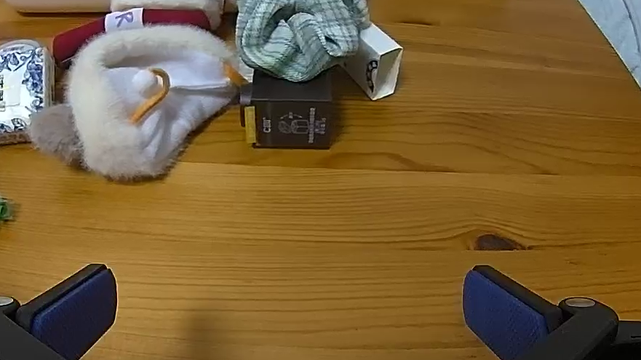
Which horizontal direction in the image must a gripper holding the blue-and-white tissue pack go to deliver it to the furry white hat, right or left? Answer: right
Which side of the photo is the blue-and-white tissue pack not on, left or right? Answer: right
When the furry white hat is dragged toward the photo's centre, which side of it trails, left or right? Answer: left
